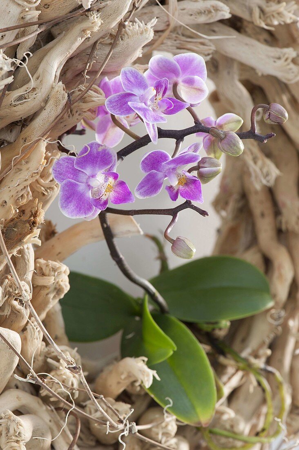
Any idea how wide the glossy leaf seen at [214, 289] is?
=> Approximately 6.0cm
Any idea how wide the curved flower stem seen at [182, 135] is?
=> Approximately 0.5cm
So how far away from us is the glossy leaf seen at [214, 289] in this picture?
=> Approximately 60.9cm
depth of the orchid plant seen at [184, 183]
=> Approximately 41.7cm
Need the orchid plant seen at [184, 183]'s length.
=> Approximately 25.4cm
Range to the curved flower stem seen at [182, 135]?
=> Approximately 42.8cm
